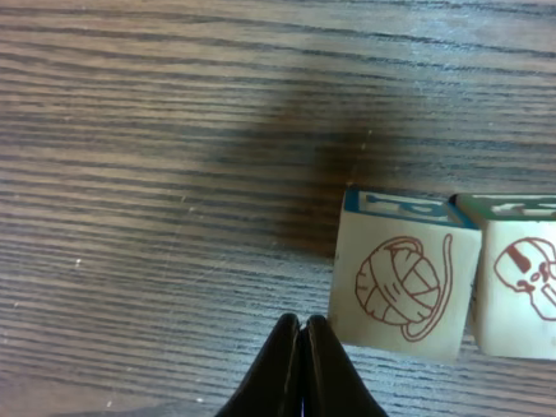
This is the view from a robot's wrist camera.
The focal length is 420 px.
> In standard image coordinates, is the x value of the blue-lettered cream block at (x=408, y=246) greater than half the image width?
yes
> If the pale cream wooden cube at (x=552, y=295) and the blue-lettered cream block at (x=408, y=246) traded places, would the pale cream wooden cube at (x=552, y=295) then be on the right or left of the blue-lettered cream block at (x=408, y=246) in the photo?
left
